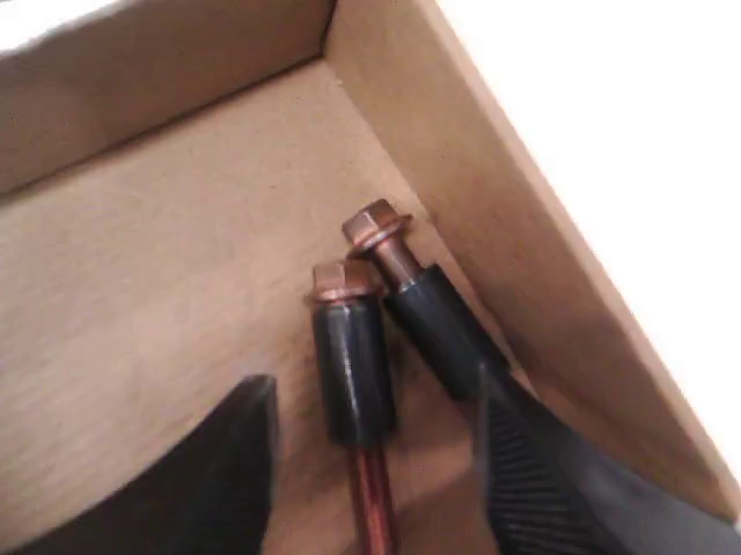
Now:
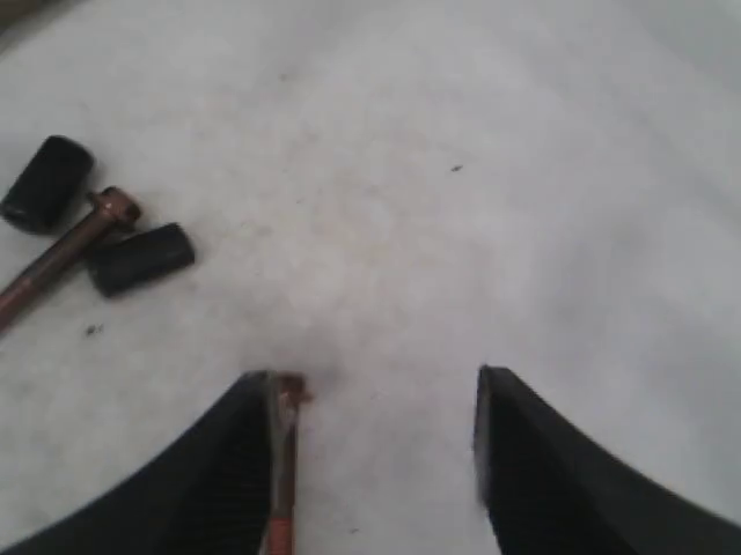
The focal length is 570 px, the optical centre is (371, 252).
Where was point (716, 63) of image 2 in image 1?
out of view
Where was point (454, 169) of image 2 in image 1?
out of view
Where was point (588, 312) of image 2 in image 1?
out of view
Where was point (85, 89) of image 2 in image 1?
out of view
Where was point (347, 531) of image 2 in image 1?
out of view
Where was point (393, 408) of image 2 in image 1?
out of view
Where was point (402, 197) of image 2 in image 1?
out of view
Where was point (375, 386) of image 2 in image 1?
out of view
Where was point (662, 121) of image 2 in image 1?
out of view
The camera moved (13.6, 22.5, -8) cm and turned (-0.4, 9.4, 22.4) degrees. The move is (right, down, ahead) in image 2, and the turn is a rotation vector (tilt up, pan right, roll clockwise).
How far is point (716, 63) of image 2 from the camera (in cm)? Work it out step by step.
Same point in image 1: out of view, so can't triangulate
Depth: about 30.8 cm
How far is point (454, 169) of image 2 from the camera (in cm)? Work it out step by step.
Same point in image 1: out of view, so can't triangulate
Depth: about 23.9 cm
